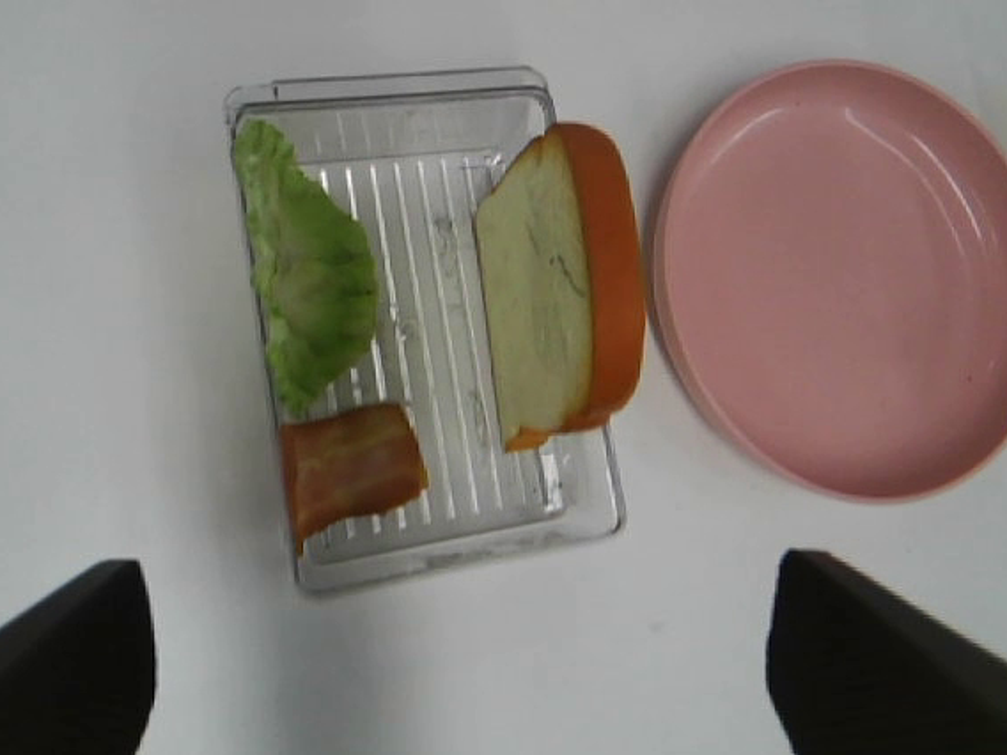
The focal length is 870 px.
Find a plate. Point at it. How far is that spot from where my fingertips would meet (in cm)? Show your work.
Where the fingertips would meet: pixel (459, 616), depth ≈ 12.1 cm
Plate: pixel (843, 234), depth ≈ 44.4 cm
Ahead = object depth − fingertip depth = 44.4 − 12.1 = 32.3 cm
Right of the fingertips ≈ 19.3 cm
Down from the fingertips ≈ -10.8 cm
Total distance = √(ahead² + right² + down²) = √(32.3² + 19.3² + (-10.8)²) = 39.1 cm
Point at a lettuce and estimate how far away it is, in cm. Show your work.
Pixel: (314, 266)
Edges: (286, 139), (334, 377)
Size in pixels = √((334 − 286)² + (377 − 139)²) = 243 px
Actual size ≈ 10.1 cm
Depth = focal length × actual size ÷ size in pixels = 870 × 10.1 ÷ 243 = 36.2 cm
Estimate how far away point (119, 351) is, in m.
0.362
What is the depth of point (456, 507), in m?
0.386
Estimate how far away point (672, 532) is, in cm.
40.9
